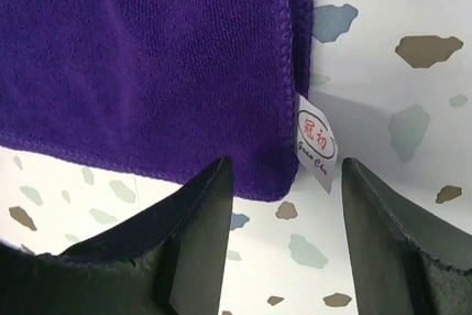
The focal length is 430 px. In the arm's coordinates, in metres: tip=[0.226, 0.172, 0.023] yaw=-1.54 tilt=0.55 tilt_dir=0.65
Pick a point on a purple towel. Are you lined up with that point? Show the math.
Purple towel: at (121, 10)
Spot straight below the gripper: (294, 157)
Gap right in the picture ≈ -0.067 m
Gap up in the picture ≈ 0.049 m
Picture right, in the arm's axes = (cos(yaw), sin(yaw)) = (cos(-1.54), sin(-1.54)) = (0.031, -1.000)
Picture up, in the arm's axes = (-sin(yaw), cos(yaw)) = (1.000, 0.031)
Move = gap right × picture right + gap up × picture up = -0.067 × (0.031, -1.000) + 0.049 × (1.000, 0.031) = (0.047, 0.069) m
Goal = tip + move = (0.226, 0.172) + (0.047, 0.069) = (0.273, 0.241) m
Length of the move = √(0.047² + 0.069²) = 0.083 m
Lined up (within 0.02 m)? 0.083 ≥ 0.02, so no
